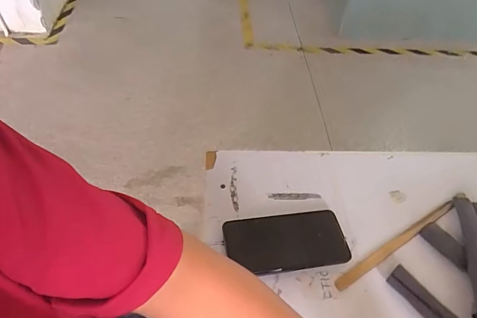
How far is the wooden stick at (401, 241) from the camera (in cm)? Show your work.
Opposite edges: (336, 287), (463, 193)
Physical size ≈ 22.3 cm
Size in the image = √((463 − 336)² + (287 − 193)²) = 158 px
Focal length ≈ 350 px
Distance = focal length × physical size / size in the image = 350 × 22.3 / 158 = 49.4 cm
